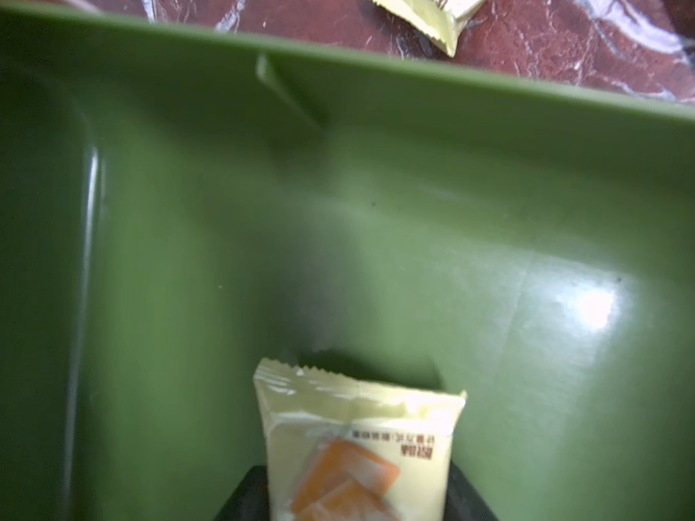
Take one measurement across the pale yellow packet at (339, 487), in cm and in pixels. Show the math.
True size ≈ 4.0 cm
Endpoints: (268, 476), (444, 505)
Size in pixels = √((444 - 268)² + (505 - 476)²) = 178 px
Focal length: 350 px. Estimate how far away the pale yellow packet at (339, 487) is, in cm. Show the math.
Depth = focal length · true size / size in pixels = 350 · 4.0 / 178 = 7.9 cm
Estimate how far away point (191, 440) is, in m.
0.117
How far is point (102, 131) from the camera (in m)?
0.101
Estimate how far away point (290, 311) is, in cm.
10.1
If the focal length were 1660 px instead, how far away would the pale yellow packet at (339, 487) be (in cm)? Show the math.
Depth = focal length · true size / size in pixels = 1660 · 4.0 / 178 = 37.3 cm
